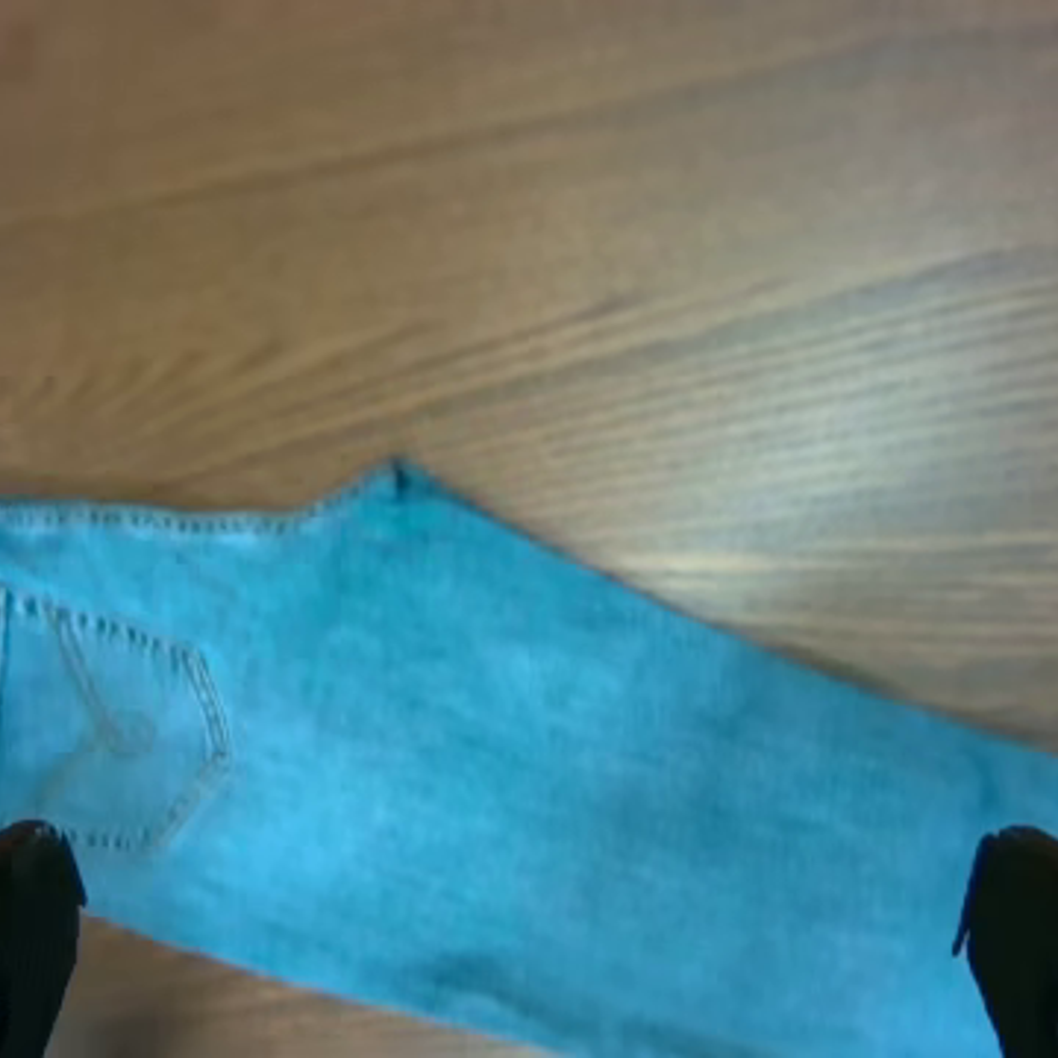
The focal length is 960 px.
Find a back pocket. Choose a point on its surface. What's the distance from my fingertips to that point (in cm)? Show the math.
Where the fingertips would meet: at (518, 875), depth ≈ 9.5 cm
Back pocket: at (101, 736), depth ≈ 50.0 cm
Forward = object depth - fingertip depth = 50.0 - 9.5 = 40.5 cm
Right of the fingertips ≈ -22.1 cm
Down from the fingertips ≈ 7.6 cm
Straight-line distance = √(forward² + right² + down²) = √(40.5² + (-22.1)² + 7.6²) = 46.8 cm
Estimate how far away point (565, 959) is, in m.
0.44
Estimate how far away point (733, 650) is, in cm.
42.2
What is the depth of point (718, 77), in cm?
43.5
